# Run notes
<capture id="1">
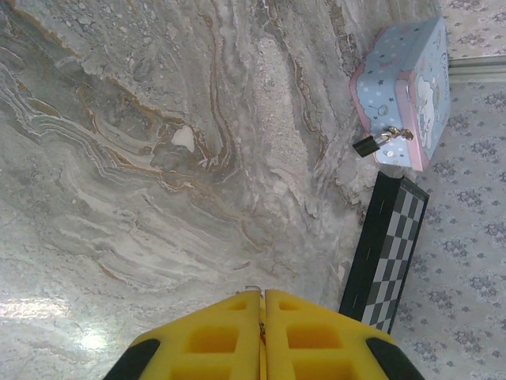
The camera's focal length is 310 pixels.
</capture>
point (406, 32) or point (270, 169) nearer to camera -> point (270, 169)
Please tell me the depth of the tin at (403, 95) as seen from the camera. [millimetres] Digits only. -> 361
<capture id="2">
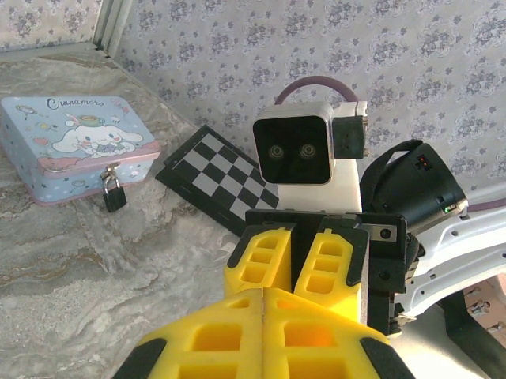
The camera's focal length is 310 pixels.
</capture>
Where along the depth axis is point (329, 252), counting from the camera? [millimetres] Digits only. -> 152
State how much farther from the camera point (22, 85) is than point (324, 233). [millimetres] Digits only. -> 355
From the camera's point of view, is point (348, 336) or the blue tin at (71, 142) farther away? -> blue tin at (71, 142)
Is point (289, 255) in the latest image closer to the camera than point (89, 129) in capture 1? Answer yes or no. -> Yes
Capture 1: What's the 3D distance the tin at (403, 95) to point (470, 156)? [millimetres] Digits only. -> 464
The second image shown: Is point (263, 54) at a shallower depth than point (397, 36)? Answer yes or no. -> No
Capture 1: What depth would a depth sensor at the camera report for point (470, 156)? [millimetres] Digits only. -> 699
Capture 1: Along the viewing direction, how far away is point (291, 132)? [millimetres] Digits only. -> 335
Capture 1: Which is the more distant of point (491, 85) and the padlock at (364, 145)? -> point (491, 85)
